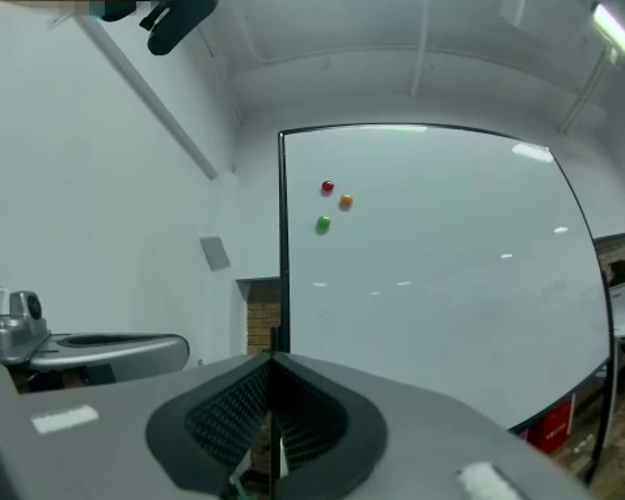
Tell me how far into the scene the point at (x=202, y=262) sits, measured from the camera.
105.4 centimeters
I'm trying to tell which is farther from the camera, the point at (x=294, y=210) or the point at (x=205, y=160).
The point at (x=205, y=160)
If I'm looking through this camera, how far away is the point at (x=215, y=317)?
101.6 centimeters
Identify the one closer to the camera: the point at (x=147, y=368) or the point at (x=387, y=280).
The point at (x=147, y=368)
